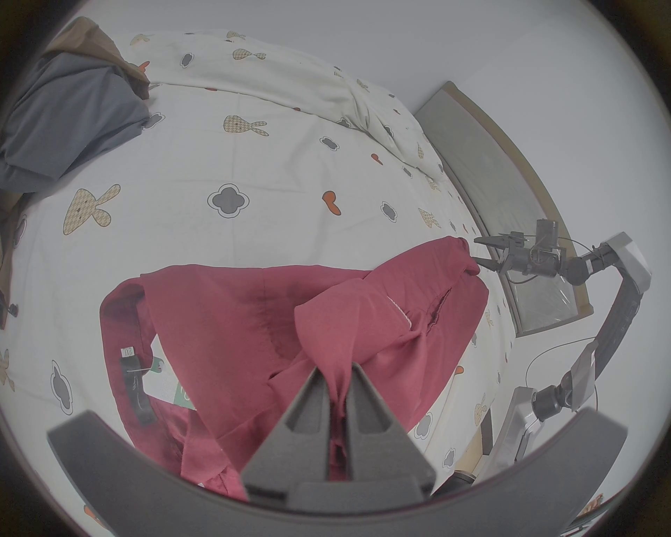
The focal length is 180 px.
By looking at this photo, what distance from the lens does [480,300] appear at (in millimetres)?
382

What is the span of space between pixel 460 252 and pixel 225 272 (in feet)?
1.591

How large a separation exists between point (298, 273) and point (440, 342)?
24.1cm

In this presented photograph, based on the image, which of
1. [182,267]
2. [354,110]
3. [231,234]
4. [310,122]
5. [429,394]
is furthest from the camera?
[354,110]

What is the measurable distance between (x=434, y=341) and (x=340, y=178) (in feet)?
1.019

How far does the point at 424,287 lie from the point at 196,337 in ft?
0.952

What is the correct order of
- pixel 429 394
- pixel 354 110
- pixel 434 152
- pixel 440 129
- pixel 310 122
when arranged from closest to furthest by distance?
pixel 429 394 → pixel 310 122 → pixel 354 110 → pixel 434 152 → pixel 440 129

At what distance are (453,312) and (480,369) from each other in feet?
0.674

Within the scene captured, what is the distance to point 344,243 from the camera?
0.248m

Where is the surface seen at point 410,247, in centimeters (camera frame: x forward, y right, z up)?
(33.3, 14.5, 4.2)

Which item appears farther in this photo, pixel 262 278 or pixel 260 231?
pixel 260 231

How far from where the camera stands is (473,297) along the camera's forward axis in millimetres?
371

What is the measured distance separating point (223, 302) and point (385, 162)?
19.86 inches

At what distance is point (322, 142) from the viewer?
0.329m

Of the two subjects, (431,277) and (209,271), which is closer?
(209,271)

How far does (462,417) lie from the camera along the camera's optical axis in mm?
247

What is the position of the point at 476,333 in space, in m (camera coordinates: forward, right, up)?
(0.370, 0.355, -0.162)

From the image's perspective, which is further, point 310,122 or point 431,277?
point 310,122

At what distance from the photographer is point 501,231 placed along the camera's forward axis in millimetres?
689

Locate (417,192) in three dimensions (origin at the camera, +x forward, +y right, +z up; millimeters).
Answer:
(468, 234, 220)

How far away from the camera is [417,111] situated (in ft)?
3.029

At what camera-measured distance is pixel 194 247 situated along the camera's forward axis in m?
0.149

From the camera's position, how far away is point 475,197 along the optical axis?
2.530 ft
